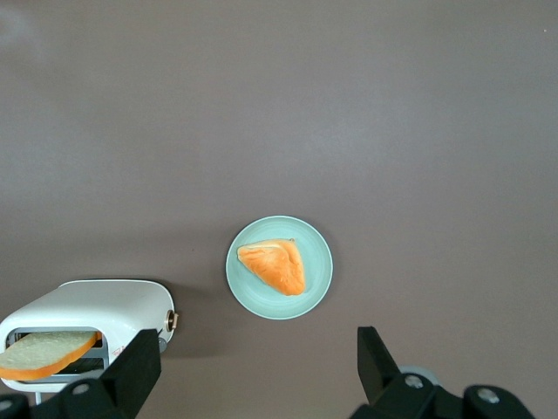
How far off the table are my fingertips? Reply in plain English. The tool tip's height over the table is 49.4 cm.
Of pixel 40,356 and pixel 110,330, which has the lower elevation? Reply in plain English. The one that's lower is pixel 110,330.
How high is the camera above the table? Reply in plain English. The camera is 64.3 cm above the table.
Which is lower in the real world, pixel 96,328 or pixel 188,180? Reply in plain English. Of pixel 96,328 and pixel 188,180, pixel 188,180 is lower.
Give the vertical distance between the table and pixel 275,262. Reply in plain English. Pixel 275,262 is 4.9 cm above the table.
